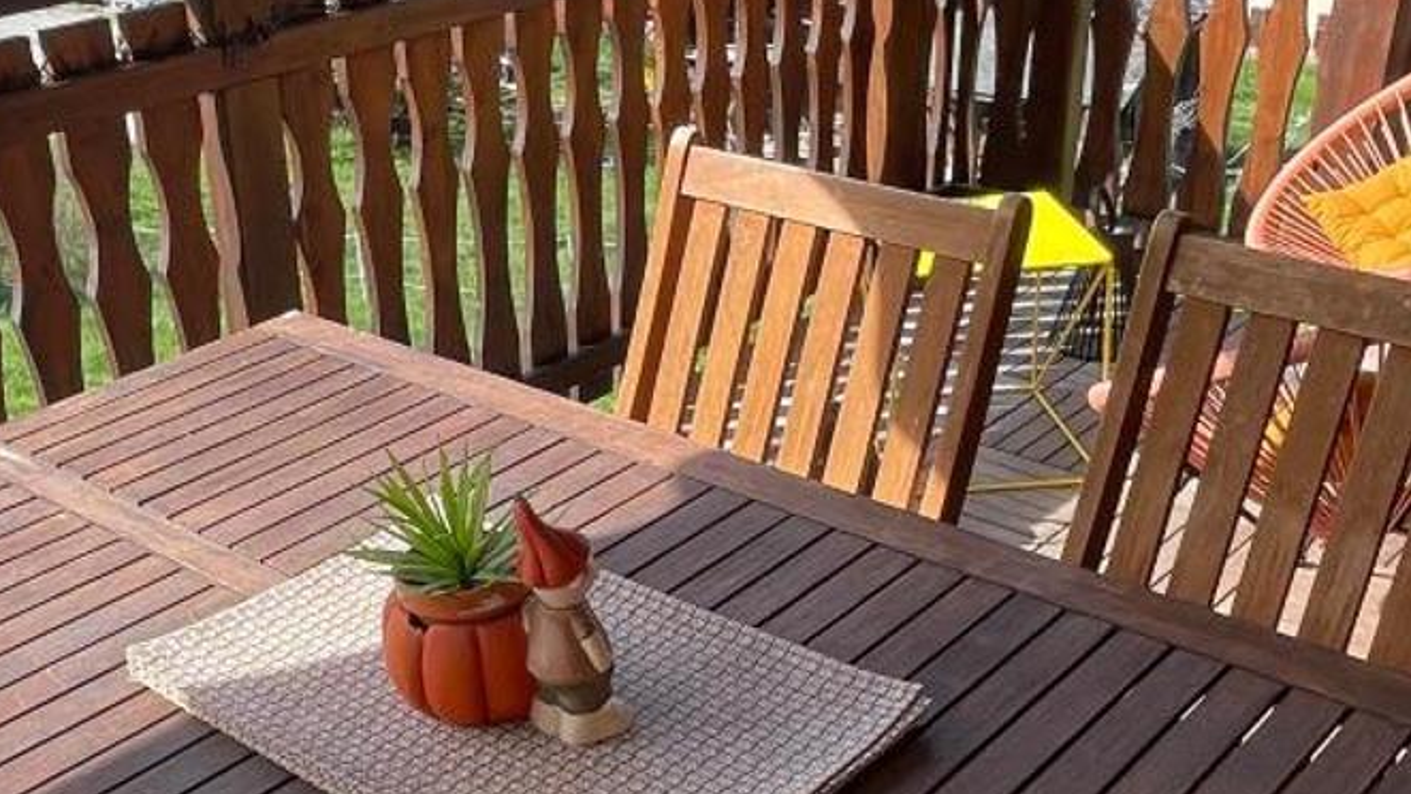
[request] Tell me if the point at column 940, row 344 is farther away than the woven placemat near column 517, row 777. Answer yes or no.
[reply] Yes.
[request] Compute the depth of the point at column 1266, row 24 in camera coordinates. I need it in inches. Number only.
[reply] 121.1
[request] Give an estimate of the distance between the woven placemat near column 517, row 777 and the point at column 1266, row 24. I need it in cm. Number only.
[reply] 229.8
